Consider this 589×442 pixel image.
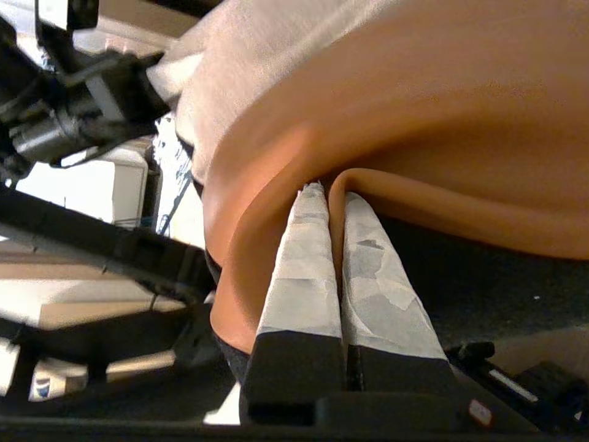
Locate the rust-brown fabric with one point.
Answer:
[481,123]

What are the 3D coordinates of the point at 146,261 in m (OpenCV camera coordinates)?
(-0.226, 0.061, 0.602)

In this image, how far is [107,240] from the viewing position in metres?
0.588

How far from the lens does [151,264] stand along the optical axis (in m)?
0.604

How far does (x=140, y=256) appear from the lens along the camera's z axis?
0.600 m

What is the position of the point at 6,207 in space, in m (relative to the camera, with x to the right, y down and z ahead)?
(-0.401, -0.018, 0.547)

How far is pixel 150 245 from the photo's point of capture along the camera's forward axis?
0.615 meters

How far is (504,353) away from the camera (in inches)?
27.47

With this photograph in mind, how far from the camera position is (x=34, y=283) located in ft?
4.085

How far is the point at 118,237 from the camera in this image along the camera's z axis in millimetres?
594

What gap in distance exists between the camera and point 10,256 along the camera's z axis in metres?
1.205
